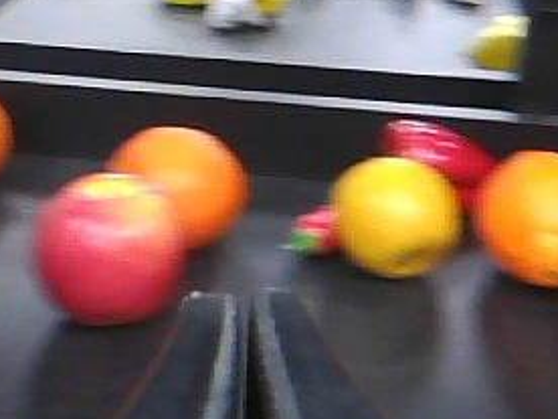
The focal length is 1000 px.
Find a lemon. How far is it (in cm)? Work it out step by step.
Location: (397, 211)
Edge pixels: (338, 228), (457, 204)
Apparent size = √((457 - 338)² + (228 - 204)²) = 121 px
Actual size ≈ 8.6 cm
Distance = focal length × actual size / apparent size = 1000 × 8.6 / 121 = 71.1 cm
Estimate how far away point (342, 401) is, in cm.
9.1
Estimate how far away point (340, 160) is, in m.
0.860
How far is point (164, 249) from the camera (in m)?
0.618
